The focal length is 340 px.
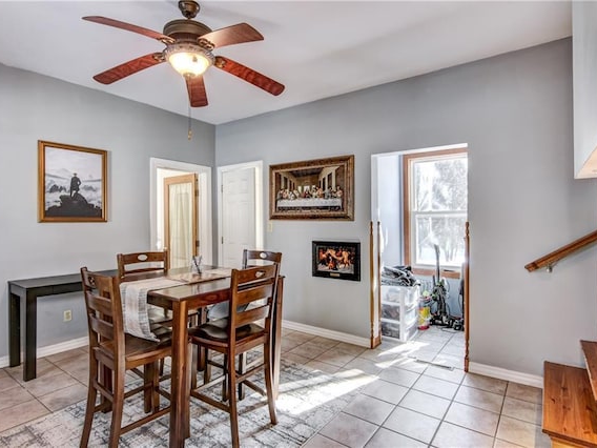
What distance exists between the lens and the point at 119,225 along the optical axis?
3.93m

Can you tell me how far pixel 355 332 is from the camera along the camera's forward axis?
12.4 ft

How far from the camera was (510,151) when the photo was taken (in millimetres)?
2937

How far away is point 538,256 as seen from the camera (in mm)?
2832

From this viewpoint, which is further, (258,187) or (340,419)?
(258,187)

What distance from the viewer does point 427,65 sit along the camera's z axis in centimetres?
315

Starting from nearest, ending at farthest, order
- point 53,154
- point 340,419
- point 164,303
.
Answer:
point 164,303
point 340,419
point 53,154

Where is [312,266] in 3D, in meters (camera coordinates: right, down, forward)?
(0.17, 0.52, 4.12)

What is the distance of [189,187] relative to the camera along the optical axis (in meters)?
5.23

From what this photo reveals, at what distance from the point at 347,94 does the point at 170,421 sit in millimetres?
3477

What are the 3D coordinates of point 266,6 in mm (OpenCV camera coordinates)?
(-218, -1462, 2260)

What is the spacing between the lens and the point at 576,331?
8.84 feet

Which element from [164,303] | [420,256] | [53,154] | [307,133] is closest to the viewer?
[164,303]

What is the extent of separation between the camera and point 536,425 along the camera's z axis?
2268 millimetres

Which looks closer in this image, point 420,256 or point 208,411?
point 208,411

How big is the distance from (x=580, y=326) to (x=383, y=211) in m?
2.45

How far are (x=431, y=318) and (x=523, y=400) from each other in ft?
6.53

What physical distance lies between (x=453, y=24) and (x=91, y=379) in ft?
11.1

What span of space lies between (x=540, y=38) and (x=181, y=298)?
3.29 m

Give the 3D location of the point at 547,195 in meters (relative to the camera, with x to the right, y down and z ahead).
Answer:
(2.02, -0.24, 2.80)

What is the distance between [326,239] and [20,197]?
10.4ft

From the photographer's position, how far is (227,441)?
206cm

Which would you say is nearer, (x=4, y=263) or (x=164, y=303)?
(x=164, y=303)
